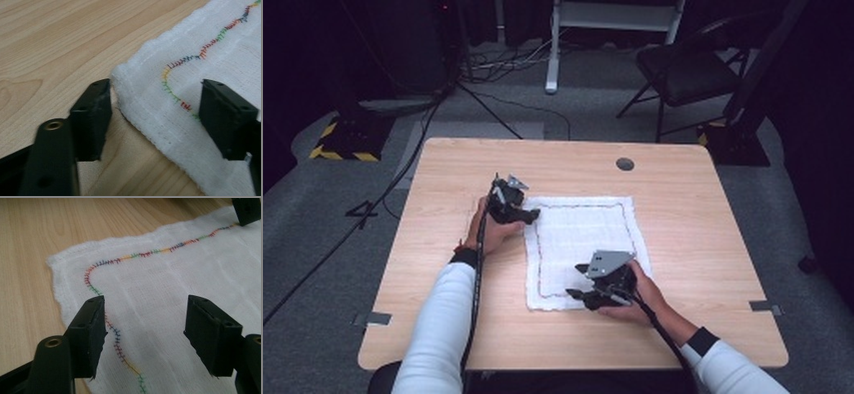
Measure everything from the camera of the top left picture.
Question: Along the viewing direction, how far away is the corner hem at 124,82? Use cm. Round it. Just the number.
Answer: 10

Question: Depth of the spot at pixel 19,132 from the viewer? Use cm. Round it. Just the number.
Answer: 10

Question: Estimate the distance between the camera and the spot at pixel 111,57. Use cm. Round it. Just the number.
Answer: 13

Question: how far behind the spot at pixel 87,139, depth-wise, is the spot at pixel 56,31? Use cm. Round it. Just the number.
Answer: 7

